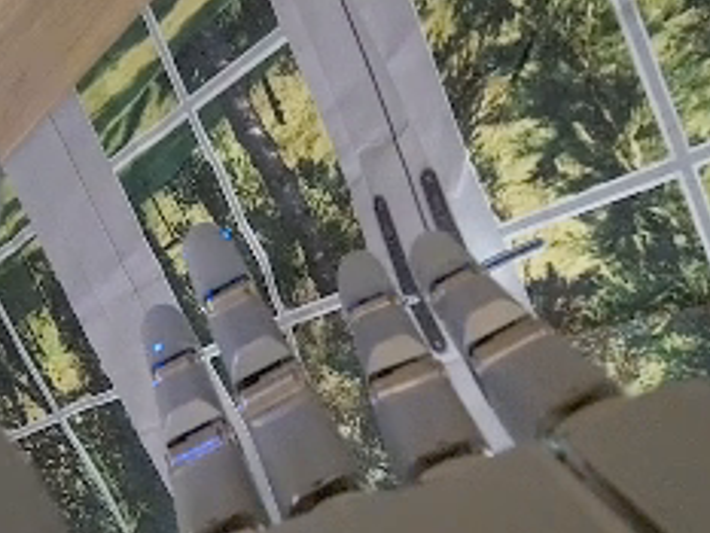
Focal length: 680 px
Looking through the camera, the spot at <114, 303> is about 71 cm away.
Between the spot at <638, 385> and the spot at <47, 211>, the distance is 59 cm.
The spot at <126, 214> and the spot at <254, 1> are 24 cm apart.
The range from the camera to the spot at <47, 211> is 72 cm.
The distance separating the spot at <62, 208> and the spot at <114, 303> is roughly 11 cm.
